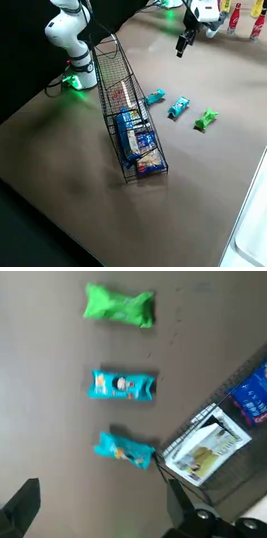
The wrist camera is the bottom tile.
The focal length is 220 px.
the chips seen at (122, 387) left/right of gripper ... right
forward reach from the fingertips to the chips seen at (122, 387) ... 11 in
